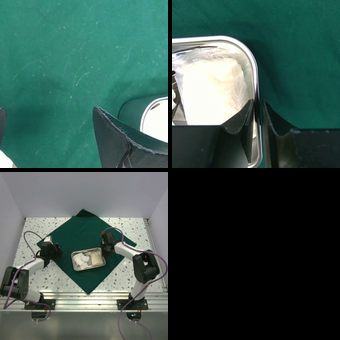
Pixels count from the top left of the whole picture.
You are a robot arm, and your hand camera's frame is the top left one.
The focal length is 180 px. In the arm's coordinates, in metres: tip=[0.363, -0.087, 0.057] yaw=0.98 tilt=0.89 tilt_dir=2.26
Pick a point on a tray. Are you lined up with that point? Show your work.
Tray: at (159, 102)
Going straight down, the gripper lands at: (37, 104)
Error right in the image ≈ 0.136 m
Error up in the image ≈ 0.000 m
Image right, in the arm's axes = (cos(yaw), sin(yaw)) = (cos(0.98), sin(0.98)) = (0.557, 0.830)
Image up, in the arm's axes = (-sin(yaw), cos(yaw)) = (-0.830, 0.557)
Move = error right × image right + error up × image up = 0.136 × (0.557, 0.830) + 0.000 × (-0.830, 0.557) = (0.076, 0.113) m
Target = tip + move = (0.363, -0.087) + (0.076, 0.113) = (0.439, 0.026) m
Distance to move = √(0.076² + 0.113²) = 0.136 m
Lined up (within 0.02 m)? 0.136 ≥ 0.02, so no
